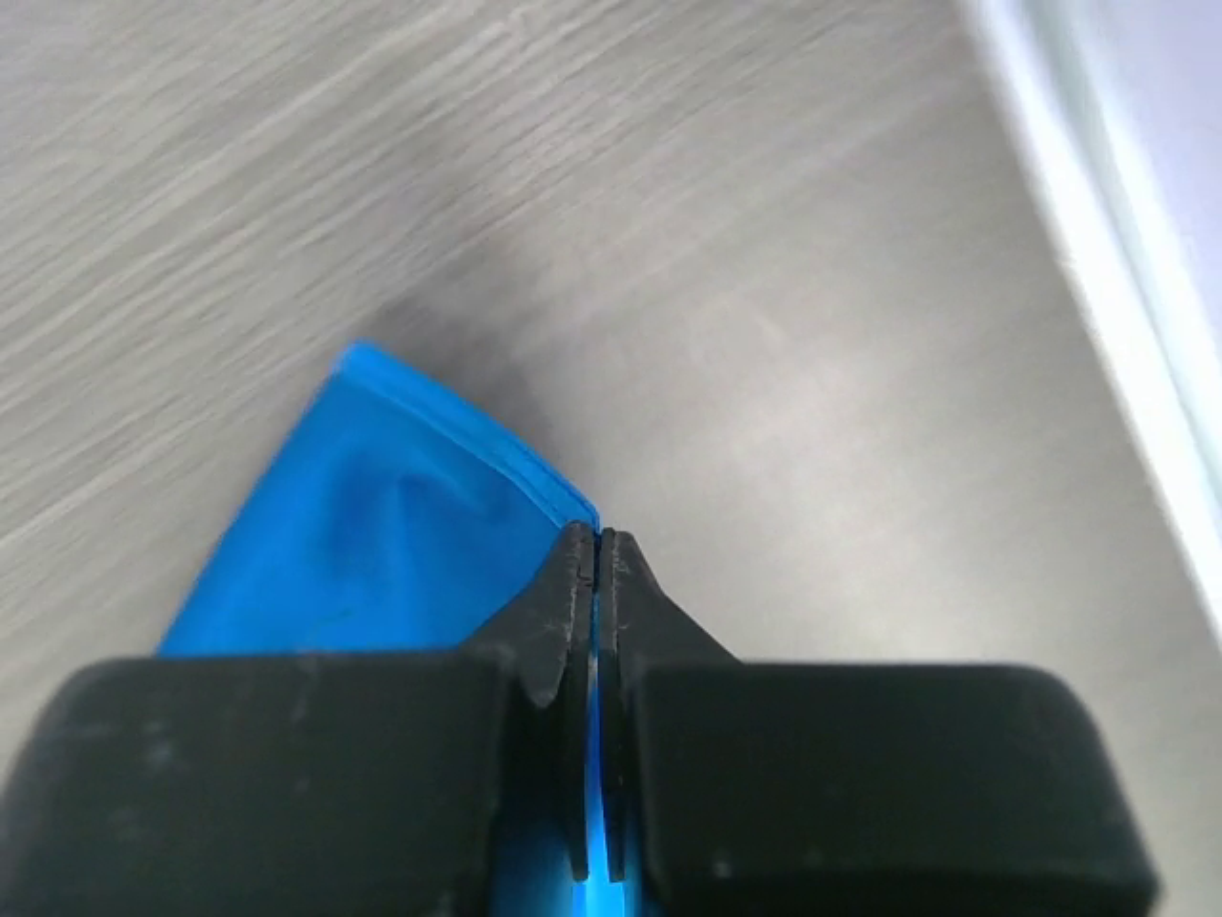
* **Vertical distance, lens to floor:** 198 mm
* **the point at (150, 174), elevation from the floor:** 0 mm
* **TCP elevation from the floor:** 57 mm
